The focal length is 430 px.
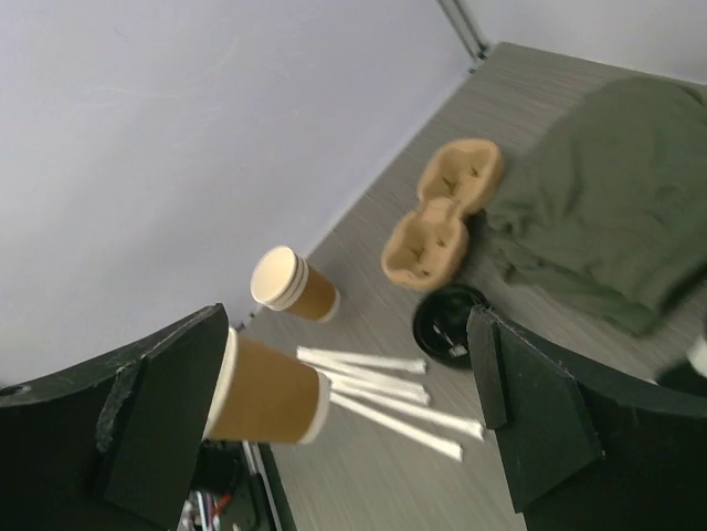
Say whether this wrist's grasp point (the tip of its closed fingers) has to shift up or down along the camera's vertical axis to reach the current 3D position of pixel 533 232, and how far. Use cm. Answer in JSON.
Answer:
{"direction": "up", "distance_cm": 5.4}

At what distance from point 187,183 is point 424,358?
1.549 feet

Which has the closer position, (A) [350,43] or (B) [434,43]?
(A) [350,43]

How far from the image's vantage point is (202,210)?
0.743 meters

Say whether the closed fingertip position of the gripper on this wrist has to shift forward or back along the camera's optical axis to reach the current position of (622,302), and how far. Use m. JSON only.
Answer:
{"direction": "forward", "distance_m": 0.254}

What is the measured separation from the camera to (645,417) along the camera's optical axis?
61 mm

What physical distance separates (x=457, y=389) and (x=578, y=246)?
20.2 centimetres

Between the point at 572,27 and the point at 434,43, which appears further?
the point at 434,43

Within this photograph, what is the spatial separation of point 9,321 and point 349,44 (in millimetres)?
723

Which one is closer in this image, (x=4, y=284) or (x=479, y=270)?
(x=479, y=270)

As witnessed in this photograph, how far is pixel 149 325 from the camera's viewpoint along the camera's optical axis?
827mm

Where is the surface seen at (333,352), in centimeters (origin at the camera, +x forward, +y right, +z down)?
(64.0, -3.3, 12.9)

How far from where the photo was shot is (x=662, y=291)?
36.6cm

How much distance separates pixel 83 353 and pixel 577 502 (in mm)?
919

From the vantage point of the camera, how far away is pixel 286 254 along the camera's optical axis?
618 millimetres

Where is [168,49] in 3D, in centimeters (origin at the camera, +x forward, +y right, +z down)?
(59.5, -26.0, -30.0)

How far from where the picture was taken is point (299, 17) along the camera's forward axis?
63.8 centimetres

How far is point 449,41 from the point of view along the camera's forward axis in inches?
29.53

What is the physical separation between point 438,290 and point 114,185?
0.518 m

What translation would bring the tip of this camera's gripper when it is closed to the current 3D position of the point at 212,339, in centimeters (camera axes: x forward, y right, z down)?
(-1.3, -4.2, 0.5)

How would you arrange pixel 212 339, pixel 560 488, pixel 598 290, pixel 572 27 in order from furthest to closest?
1. pixel 572 27
2. pixel 598 290
3. pixel 212 339
4. pixel 560 488

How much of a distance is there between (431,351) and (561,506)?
1.298 ft

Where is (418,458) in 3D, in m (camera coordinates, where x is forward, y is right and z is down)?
(0.483, 0.071, 0.217)

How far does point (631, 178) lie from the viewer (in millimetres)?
433

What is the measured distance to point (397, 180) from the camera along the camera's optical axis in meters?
0.725

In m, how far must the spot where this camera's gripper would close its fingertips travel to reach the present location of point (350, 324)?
0.499

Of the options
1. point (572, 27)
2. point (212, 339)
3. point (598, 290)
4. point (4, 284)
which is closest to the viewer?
point (212, 339)
